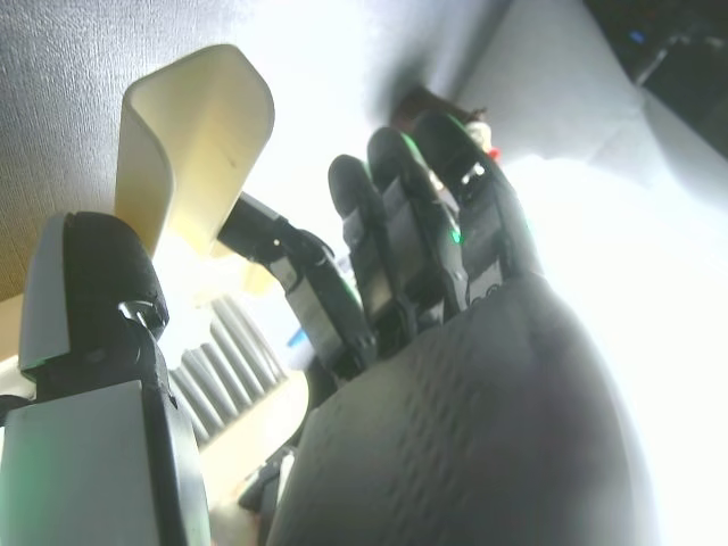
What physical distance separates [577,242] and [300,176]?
0.851ft

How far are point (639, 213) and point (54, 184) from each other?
1.213 feet

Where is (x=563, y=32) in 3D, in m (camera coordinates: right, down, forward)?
(0.136, -0.202, 0.289)

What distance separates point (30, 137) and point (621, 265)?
1.294ft

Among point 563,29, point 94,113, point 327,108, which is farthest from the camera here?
point 563,29

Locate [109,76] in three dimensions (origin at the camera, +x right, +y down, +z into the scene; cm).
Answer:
(-8.5, -6.5, 11.1)

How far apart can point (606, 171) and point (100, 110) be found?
1.086 feet

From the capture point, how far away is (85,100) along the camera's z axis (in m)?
0.110

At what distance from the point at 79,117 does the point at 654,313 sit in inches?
16.72

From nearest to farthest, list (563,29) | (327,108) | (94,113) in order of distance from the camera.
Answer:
1. (94,113)
2. (327,108)
3. (563,29)

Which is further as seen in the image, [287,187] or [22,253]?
[287,187]

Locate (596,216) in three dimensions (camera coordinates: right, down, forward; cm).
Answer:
(18.2, -6.5, 32.9)

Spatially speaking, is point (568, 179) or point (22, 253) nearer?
point (22, 253)

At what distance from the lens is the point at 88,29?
9.8 centimetres

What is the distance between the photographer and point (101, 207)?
0.139 meters

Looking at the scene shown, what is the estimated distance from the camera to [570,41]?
289 millimetres

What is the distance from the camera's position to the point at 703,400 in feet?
1.238

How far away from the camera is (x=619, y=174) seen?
0.302 metres

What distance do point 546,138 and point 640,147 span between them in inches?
2.80

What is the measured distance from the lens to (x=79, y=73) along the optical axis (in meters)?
0.104

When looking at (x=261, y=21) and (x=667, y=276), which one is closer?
(x=261, y=21)

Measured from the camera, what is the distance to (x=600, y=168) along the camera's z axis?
0.307 m

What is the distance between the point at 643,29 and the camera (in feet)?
9.721
